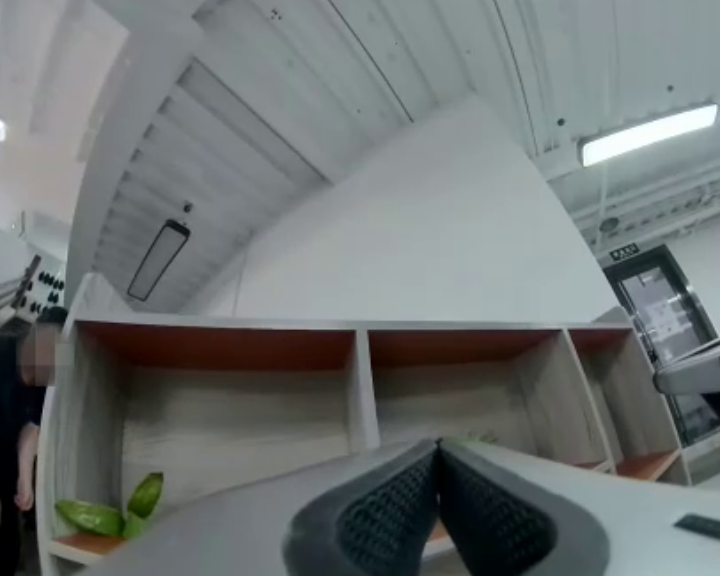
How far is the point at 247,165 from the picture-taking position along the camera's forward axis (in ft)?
5.652

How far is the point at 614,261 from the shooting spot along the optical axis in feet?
6.314

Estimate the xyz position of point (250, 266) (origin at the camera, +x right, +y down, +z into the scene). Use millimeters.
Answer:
(-774, -155, 1929)

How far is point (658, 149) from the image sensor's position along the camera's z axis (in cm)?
125.5

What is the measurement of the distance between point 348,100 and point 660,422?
1.847 meters

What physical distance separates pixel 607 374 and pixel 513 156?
898mm

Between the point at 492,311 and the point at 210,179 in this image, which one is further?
the point at 210,179

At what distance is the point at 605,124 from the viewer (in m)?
1.261

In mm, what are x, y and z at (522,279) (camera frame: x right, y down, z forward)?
(468, -34, 688)

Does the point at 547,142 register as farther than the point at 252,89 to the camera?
Yes

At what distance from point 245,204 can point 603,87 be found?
2572mm

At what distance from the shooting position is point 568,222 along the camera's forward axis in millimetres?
665

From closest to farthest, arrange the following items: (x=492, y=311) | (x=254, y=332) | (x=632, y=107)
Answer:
(x=254, y=332), (x=492, y=311), (x=632, y=107)

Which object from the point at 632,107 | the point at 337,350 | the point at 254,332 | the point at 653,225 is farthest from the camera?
the point at 653,225

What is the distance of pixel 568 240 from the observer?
0.644 m

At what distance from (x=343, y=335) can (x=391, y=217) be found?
0.996 meters

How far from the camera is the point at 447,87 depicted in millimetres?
1306

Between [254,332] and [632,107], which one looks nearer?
[254,332]

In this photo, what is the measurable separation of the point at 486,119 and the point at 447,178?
1.390 feet

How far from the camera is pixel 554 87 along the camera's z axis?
3.861 feet

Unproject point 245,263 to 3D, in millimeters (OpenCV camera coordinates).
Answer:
(-854, -189, 2026)

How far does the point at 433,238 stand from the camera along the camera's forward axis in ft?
3.201

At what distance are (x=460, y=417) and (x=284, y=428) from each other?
247mm
